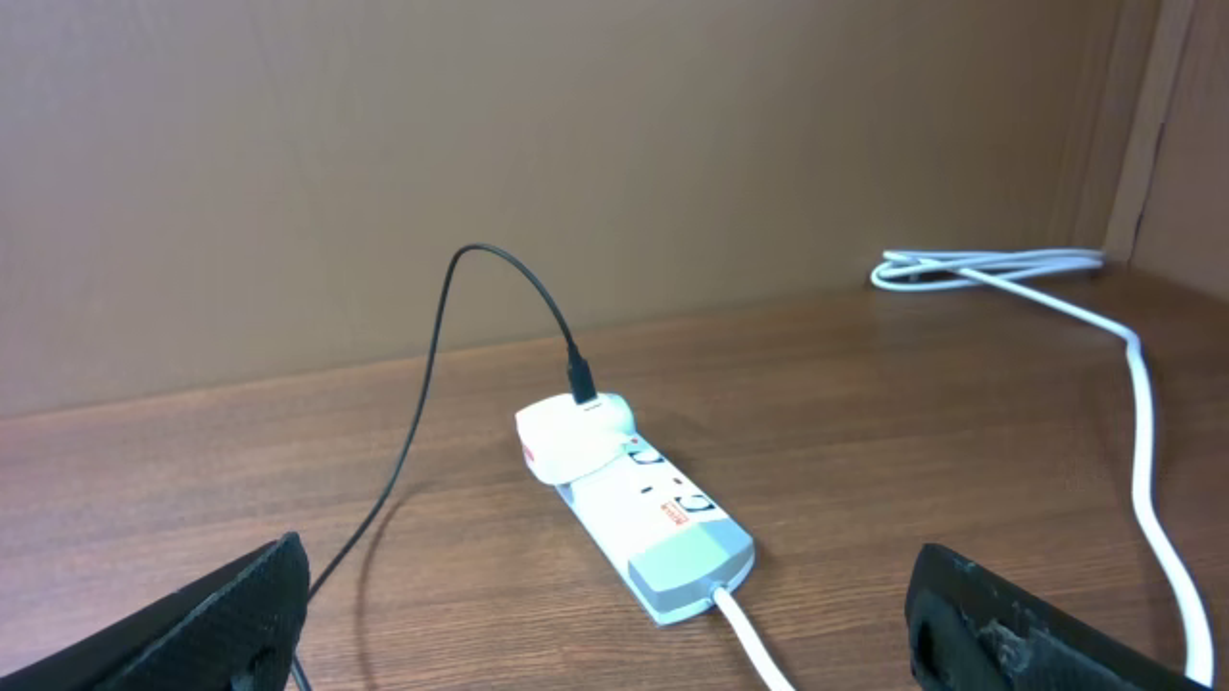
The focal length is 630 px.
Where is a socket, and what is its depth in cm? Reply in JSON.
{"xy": [653, 519], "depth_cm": 33.7}
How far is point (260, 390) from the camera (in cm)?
61.7
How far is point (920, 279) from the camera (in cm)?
62.6
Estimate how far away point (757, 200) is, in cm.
60.5
